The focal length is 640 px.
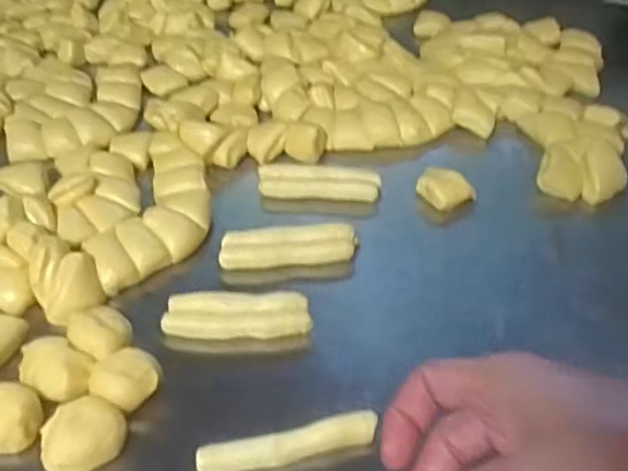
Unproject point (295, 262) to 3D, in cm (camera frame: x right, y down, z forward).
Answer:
(-1.5, 2.2, 50.4)

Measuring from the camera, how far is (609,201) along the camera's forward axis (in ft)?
1.780

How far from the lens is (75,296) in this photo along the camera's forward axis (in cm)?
46.9

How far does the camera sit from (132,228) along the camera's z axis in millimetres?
514

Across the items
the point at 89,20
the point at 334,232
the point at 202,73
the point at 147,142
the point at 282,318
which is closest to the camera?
the point at 282,318

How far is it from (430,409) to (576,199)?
1.145ft

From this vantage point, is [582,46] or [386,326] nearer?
[386,326]

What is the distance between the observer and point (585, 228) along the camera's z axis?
0.530 meters

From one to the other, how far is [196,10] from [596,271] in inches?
22.23

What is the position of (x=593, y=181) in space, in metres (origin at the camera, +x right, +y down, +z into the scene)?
(0.237, -0.045, 0.540)

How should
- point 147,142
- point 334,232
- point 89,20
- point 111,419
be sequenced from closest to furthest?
point 111,419 → point 334,232 → point 147,142 → point 89,20

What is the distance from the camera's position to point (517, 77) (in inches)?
25.74

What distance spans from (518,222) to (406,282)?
119mm

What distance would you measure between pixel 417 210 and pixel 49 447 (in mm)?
333

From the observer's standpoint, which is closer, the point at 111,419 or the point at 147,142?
the point at 111,419

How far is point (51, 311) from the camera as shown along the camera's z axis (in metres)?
0.470

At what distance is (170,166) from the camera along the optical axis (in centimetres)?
57.8

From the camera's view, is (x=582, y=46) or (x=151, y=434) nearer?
(x=151, y=434)

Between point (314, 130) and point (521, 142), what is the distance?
0.199m

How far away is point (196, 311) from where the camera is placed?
1.500 ft

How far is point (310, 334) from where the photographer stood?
45.8 centimetres

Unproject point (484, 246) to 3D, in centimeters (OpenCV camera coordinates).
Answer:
(13.7, 0.9, 51.4)

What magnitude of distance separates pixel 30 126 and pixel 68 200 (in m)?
0.133
